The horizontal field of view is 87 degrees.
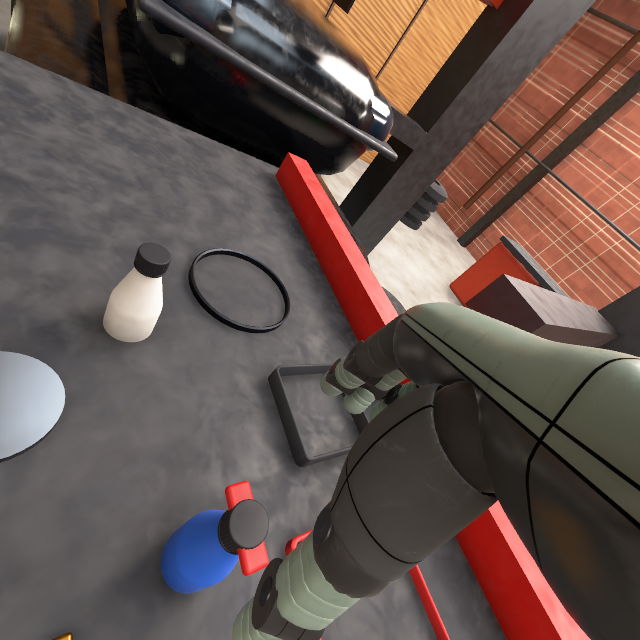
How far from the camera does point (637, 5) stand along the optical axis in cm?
406.9

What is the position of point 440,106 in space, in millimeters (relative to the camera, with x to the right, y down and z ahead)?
(639, -1132, 1788)

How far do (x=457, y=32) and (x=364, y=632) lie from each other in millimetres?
5667

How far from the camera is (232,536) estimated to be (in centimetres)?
21.7

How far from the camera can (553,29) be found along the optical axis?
1616 millimetres

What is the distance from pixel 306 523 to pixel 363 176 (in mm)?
2164

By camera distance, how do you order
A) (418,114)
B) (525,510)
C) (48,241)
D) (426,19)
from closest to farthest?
(525,510) → (48,241) → (418,114) → (426,19)

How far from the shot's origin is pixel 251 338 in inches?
19.51

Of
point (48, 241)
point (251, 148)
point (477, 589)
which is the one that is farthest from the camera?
point (251, 148)

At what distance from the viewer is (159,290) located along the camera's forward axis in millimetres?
355

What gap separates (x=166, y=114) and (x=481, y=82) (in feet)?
5.078

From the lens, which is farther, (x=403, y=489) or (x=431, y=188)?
(x=431, y=188)

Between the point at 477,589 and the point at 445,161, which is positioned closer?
the point at 477,589

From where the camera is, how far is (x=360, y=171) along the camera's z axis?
471.0cm

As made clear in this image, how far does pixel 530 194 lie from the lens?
190.28 inches

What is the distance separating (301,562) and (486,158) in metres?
6.418

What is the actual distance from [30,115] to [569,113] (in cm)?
604.6

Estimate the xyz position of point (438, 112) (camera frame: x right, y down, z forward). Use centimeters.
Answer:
(63.1, -110.4, 179.5)

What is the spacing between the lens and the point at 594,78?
4.186 meters

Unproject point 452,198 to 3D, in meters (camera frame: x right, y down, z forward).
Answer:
(2.251, -2.064, 5.732)

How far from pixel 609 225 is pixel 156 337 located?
5437 mm

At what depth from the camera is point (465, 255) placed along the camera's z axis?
5.180m

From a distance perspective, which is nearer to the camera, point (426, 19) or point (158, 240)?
point (158, 240)
